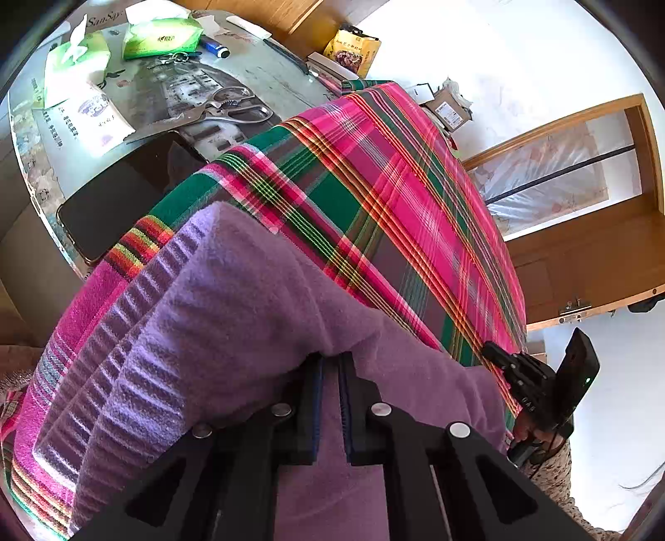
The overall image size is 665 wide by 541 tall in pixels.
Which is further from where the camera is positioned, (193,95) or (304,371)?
(193,95)

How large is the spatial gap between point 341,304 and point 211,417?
68 millimetres

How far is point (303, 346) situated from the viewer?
9.3cm

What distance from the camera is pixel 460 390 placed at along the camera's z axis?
0.20 metres

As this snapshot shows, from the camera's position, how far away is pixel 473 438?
0.190 feet

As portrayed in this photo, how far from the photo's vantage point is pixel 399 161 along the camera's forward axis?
25.0 centimetres

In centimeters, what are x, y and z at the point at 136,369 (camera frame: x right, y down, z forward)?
(-5.2, 2.1, 5.2)

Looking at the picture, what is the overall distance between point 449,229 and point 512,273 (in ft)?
1.48

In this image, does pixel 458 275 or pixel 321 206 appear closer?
pixel 321 206

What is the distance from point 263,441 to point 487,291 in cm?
39.4

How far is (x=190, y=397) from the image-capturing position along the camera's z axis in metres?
0.06

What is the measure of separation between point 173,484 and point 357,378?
0.08 meters

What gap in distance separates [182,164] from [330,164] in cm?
16.4

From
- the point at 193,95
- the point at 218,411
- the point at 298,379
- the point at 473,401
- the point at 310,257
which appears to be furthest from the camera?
the point at 193,95

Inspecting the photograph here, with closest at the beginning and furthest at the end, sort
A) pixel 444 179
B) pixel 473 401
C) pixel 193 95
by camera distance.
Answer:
pixel 473 401 → pixel 193 95 → pixel 444 179

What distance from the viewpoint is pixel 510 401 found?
1.208ft

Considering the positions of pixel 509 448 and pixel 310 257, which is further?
pixel 509 448

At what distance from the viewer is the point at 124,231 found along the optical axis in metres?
0.17

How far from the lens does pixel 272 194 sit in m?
0.14

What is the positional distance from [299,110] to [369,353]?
1.366ft

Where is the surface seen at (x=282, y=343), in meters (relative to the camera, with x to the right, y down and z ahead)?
(-0.016, 0.017, 0.084)

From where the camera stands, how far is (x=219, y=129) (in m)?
0.25

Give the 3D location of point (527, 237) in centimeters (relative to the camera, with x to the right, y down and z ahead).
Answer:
(151.0, -41.4, 148.8)
